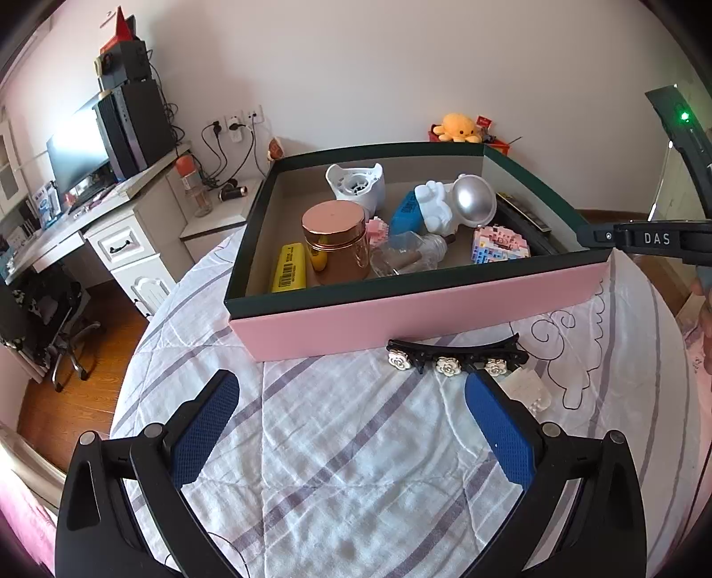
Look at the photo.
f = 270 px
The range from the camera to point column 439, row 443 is 12.8 centimeters.
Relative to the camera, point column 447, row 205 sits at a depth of 20.6 centimeters.
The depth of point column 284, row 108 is 96.3 centimeters.
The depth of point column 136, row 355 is 18.8 centimeters.
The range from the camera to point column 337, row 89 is 93.0 centimeters.
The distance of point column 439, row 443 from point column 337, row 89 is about 124.4 centimeters.
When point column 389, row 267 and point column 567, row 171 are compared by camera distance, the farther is point column 567, row 171.
